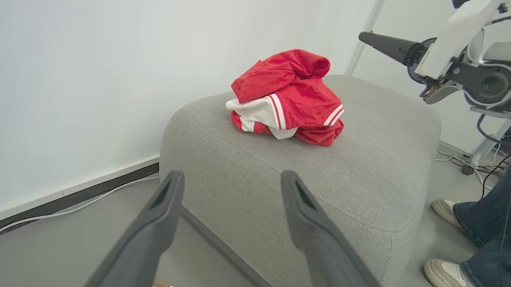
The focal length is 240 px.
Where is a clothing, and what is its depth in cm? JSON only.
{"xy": [286, 106], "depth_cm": 39.9}
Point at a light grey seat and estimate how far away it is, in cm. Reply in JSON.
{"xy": [364, 174], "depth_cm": 39.8}
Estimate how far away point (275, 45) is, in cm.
92.1
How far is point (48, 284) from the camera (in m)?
0.45
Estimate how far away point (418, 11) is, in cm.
113.2
